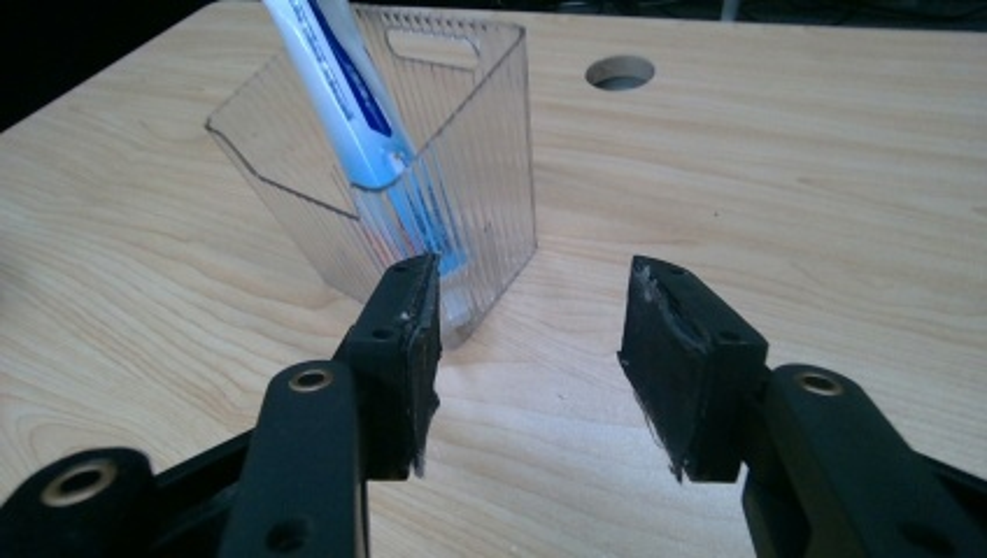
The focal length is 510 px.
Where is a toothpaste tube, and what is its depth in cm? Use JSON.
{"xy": [317, 26], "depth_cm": 19.8}
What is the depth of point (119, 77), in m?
0.529
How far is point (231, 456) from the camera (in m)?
0.066
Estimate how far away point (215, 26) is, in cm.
57.4
